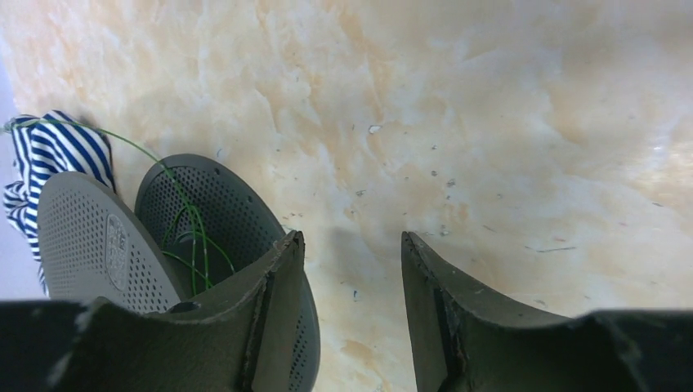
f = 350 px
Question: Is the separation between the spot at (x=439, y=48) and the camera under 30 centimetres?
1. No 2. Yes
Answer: 2

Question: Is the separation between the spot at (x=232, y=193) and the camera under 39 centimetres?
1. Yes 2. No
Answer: 1

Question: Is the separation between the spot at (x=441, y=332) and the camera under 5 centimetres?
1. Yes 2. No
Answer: 2

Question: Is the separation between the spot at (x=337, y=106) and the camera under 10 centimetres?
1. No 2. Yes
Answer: 1

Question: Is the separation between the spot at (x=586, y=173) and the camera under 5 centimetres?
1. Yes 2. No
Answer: 2

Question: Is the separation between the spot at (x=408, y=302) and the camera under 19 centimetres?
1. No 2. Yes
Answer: 2

